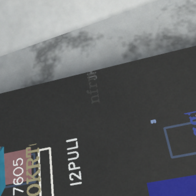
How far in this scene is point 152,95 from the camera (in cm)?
21.9

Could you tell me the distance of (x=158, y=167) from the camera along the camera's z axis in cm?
19.8

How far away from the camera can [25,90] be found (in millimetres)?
245

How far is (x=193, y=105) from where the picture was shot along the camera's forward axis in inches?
8.26
